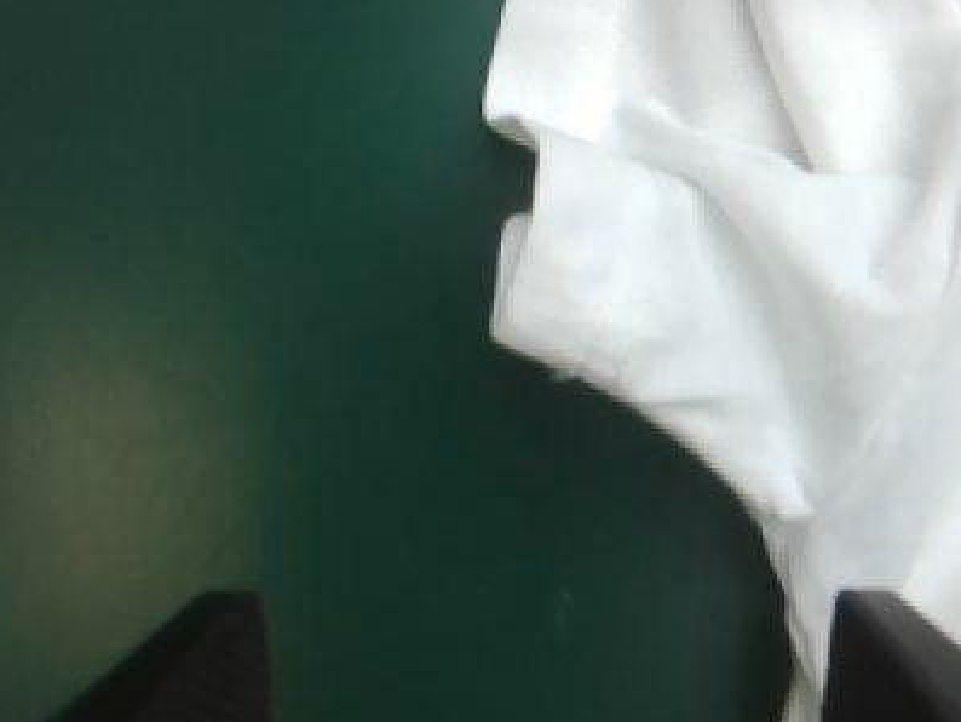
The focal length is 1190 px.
1. In the approach direction, what's the distance between the fingertips and the T-shirt at [945, 199]?
Approximately 127 millimetres
2. The T-shirt at [945, 199] — how much sideways and how much up or down to line up?
Right: 77 millimetres; up: 18 millimetres
